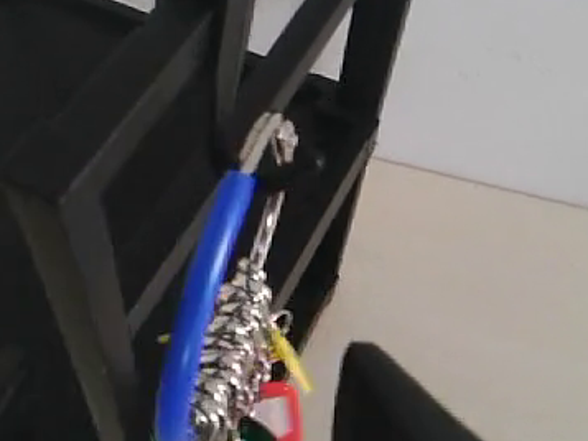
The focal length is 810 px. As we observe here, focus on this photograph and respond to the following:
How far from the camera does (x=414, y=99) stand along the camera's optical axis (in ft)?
1.80

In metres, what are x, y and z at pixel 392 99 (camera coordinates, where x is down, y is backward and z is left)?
(-0.081, -0.553, -0.066)

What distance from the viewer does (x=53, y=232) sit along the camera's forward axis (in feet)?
0.40

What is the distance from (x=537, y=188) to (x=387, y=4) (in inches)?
11.56

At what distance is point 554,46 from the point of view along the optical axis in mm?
483

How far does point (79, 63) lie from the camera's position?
41.4cm

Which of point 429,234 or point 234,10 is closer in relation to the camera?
point 234,10

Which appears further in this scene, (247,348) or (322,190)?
(322,190)

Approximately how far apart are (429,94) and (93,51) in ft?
0.75

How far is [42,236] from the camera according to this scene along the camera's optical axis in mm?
125

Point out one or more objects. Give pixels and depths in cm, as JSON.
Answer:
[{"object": "hook", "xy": [231, 104], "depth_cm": 18.0}]

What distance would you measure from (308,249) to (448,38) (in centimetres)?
20.2

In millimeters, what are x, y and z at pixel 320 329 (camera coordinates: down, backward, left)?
(70, -531, -16)

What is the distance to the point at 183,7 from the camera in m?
0.14

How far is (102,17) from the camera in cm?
43.0

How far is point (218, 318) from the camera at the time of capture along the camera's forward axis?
231mm

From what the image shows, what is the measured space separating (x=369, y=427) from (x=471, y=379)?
1.422 ft

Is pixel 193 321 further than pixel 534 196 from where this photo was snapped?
No
